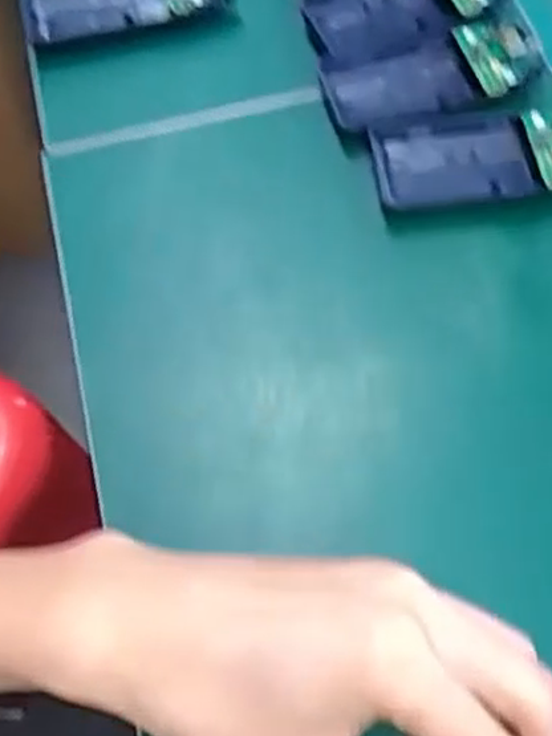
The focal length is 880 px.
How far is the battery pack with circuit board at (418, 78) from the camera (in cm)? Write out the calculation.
Endpoints: (328, 112), (537, 45)
Actual size: about 10.3 cm
Size in the image = sqrt((537 - 328)^2 + (112 - 45)^2) = 219 px
Distance = focal length * actual size / size in the image = 880 * 10.3 / 219 = 41.4 cm
